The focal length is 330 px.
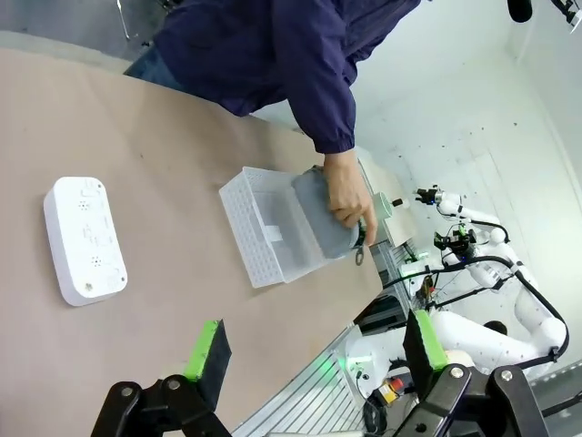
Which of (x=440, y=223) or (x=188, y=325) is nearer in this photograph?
(x=188, y=325)

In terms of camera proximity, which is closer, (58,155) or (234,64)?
(58,155)

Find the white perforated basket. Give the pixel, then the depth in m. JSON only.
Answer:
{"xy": [258, 233], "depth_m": 0.556}

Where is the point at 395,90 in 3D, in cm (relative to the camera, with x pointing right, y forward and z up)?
(123.2, 375.5, 183.0)

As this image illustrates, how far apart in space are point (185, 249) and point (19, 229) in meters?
0.254

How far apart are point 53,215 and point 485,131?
4125 mm

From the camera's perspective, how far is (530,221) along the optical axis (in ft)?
10.301

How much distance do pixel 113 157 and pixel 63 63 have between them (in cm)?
19.0

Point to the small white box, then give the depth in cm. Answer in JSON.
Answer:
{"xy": [84, 238], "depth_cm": 29.9}

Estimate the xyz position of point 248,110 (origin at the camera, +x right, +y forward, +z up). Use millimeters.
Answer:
(-122, 774, 312)

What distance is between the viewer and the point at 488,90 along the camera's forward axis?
3.216 metres

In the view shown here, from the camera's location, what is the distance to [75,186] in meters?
0.306

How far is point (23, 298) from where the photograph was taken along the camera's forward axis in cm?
25.2

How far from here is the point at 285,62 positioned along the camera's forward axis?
53.2 cm

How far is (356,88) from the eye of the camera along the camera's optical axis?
359.7 cm

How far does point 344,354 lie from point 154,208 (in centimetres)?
83.0

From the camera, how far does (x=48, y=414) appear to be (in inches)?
8.86

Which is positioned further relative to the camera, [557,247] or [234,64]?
[557,247]

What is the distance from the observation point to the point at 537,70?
2.434 meters
